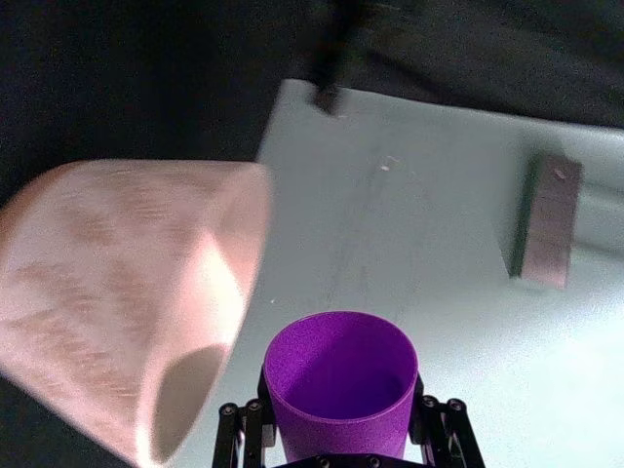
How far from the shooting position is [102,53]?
0.168m

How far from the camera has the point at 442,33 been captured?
0.723 meters

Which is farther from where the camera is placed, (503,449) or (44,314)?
(503,449)

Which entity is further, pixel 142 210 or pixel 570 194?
pixel 570 194

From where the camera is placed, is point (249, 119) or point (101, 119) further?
point (249, 119)

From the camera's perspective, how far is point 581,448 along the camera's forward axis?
702 millimetres

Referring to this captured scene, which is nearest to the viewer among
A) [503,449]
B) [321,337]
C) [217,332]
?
[321,337]

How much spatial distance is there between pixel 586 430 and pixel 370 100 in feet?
2.530

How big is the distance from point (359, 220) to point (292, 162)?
0.605 ft

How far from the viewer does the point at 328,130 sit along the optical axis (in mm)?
819

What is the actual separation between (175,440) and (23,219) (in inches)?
4.37

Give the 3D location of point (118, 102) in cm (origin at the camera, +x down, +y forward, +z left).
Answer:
(-6.5, 18.9, 9.5)

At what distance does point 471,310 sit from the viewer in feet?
2.452

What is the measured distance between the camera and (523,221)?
0.774m

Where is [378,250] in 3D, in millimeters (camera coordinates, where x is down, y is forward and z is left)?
(31, 767, -134)

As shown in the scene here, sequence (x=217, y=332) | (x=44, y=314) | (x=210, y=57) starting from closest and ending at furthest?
(x=44, y=314) < (x=217, y=332) < (x=210, y=57)

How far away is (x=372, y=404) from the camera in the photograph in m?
0.161

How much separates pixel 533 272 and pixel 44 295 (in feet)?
2.619

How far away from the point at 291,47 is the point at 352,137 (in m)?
0.357

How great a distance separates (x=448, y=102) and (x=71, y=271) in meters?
0.762

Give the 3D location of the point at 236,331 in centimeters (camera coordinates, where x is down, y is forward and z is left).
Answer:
(6.0, 23.8, 4.6)

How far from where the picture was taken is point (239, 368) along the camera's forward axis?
0.720 meters

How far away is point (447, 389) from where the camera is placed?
0.717 meters
